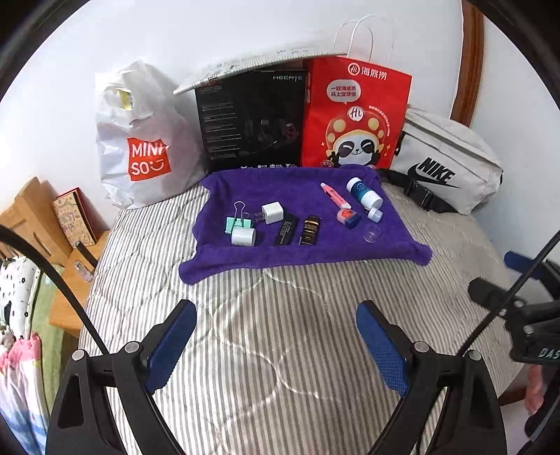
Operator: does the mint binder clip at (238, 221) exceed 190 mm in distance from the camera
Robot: Yes
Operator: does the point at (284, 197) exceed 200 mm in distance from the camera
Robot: Yes
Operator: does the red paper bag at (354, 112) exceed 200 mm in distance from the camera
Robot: Yes
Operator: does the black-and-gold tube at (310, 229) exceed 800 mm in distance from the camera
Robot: No
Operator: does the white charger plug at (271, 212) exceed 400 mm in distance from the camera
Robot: No
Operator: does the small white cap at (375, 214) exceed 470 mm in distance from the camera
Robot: No
